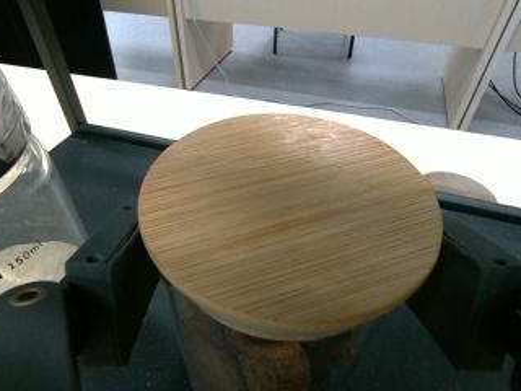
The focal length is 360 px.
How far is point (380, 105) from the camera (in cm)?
157.4
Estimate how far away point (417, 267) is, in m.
0.058
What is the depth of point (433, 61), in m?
1.908
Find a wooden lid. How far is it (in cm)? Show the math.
Position in the image: (288, 214)
Endpoints: (140, 227), (440, 227)
Span in pixels = 440 - 140 = 300 px
True span: about 5.5 cm
Distance = focal length * true span / span in pixels = 360 * 5.5 / 300 = 6.6 cm
